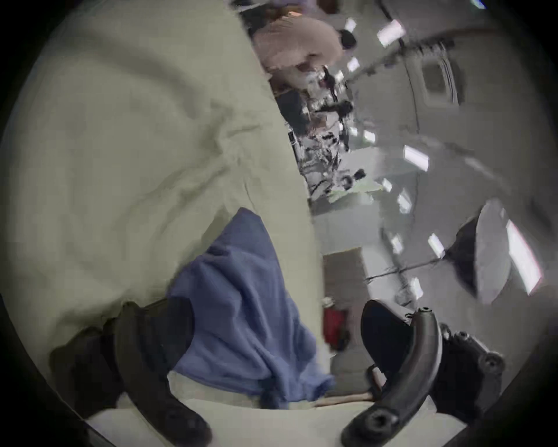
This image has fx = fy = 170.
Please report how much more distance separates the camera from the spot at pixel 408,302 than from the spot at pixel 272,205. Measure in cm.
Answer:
426.6
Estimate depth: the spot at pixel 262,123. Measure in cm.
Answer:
34.1
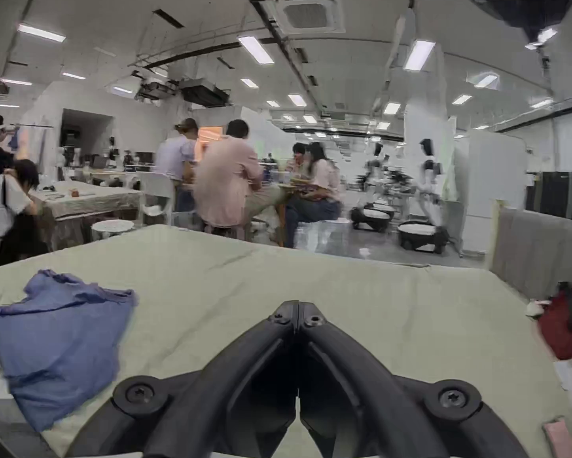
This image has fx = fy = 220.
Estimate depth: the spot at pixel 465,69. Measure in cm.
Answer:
396.0
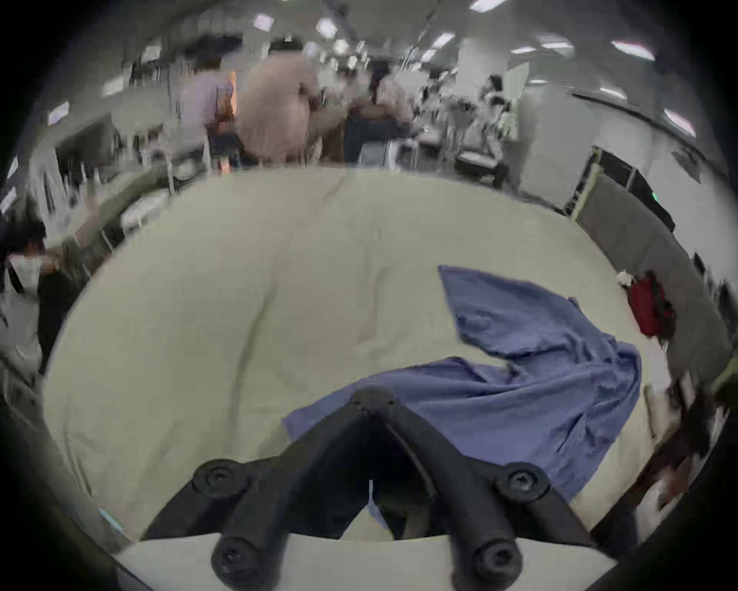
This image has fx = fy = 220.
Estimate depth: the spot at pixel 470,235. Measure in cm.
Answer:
48.4
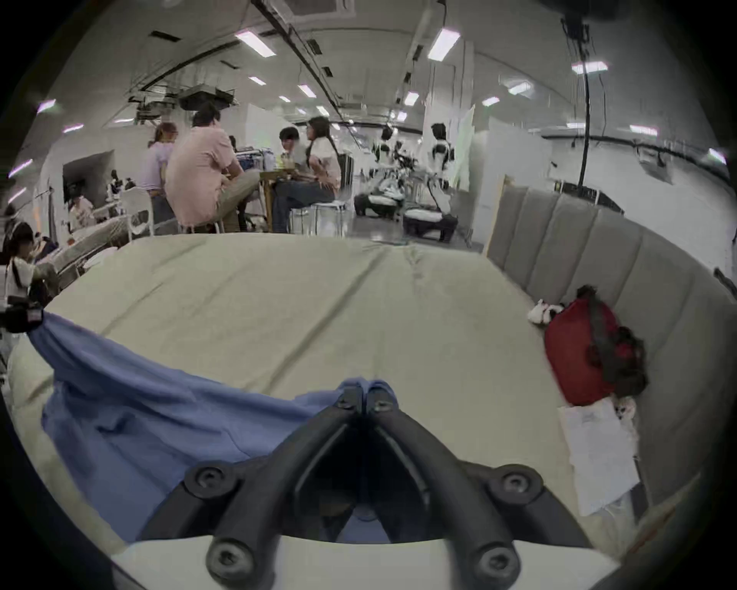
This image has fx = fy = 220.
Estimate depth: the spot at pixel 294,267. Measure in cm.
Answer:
58.9
